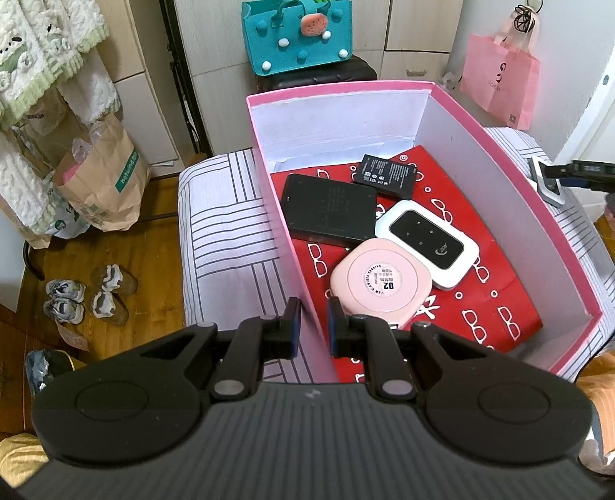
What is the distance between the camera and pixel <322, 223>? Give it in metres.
Depth: 0.250 metres.

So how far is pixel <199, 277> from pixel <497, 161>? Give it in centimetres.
I get 29.9 centimetres.

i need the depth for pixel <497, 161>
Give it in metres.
That's 0.215 metres.

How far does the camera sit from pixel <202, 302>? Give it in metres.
Roughly 0.243 metres.

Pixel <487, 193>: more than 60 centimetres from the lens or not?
no

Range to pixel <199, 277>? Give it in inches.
That's 10.1 inches.

